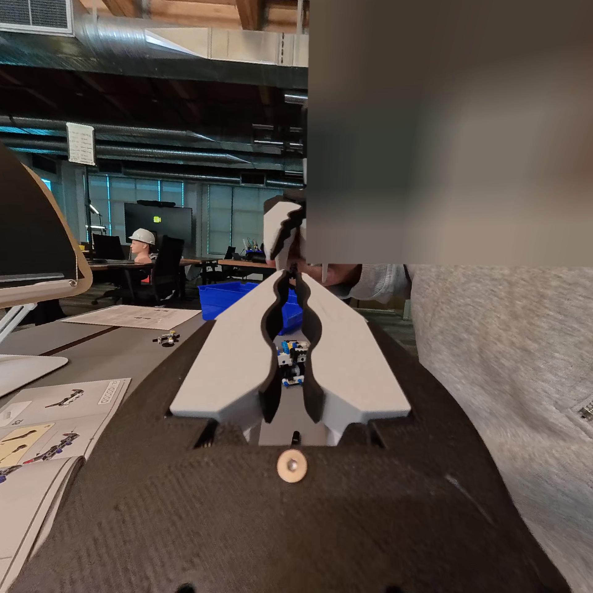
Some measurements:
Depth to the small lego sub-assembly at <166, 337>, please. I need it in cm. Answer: 57.2 centimeters.
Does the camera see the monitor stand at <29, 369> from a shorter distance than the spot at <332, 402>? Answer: No.
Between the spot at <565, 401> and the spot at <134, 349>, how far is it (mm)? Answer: 615 millimeters.
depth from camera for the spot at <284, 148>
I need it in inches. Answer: 175.5 inches.
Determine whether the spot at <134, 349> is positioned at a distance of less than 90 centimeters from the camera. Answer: Yes.
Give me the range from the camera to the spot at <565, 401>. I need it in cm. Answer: 16.7 centimeters.
